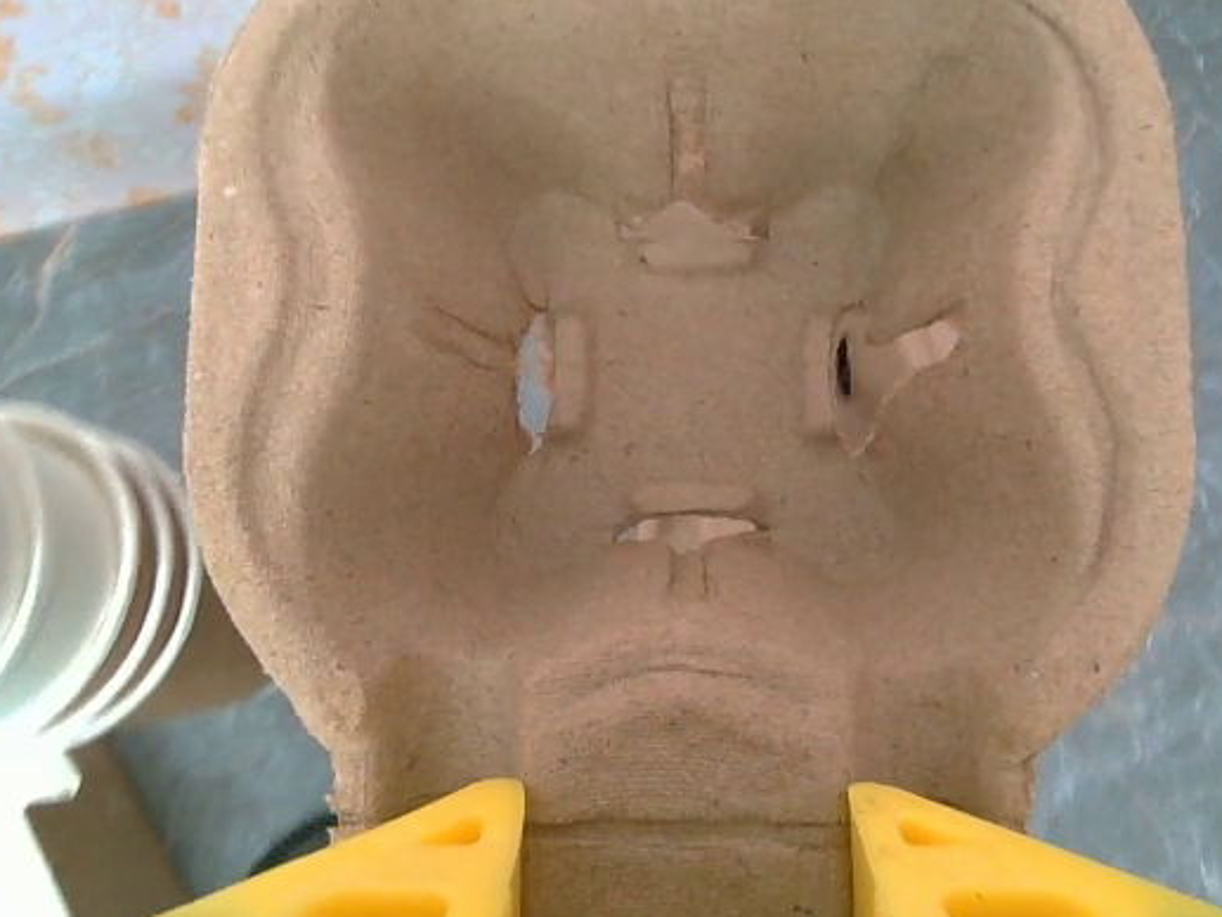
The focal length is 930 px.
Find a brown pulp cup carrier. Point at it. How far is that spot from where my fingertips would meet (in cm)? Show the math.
Where the fingertips would meet: at (698, 829), depth ≈ 9.3 cm
Brown pulp cup carrier: at (814, 199), depth ≈ 13.8 cm
Ahead = object depth − fingertip depth = 13.8 − 9.3 = 4.5 cm
Right of the fingertips ≈ 1.8 cm
Down from the fingertips ≈ -7.7 cm
Total distance = √(ahead² + right² + down²) = √(4.5² + 1.8² + (-7.7)²) = 9.1 cm
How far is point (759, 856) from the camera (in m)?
0.09
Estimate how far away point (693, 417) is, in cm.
13.9
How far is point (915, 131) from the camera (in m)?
0.12
